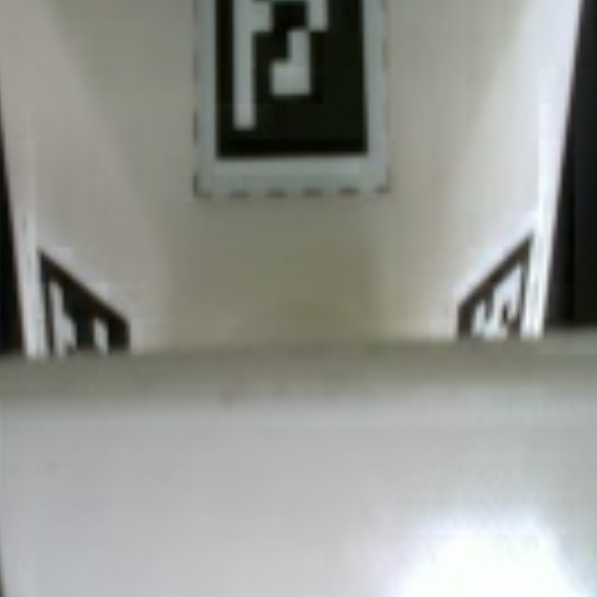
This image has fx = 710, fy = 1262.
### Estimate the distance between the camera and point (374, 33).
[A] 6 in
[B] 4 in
B

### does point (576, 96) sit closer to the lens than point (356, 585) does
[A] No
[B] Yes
A

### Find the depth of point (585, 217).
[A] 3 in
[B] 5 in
B

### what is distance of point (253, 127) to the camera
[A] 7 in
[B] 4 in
B

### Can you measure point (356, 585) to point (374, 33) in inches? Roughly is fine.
2 in

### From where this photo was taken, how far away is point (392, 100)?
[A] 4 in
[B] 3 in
A

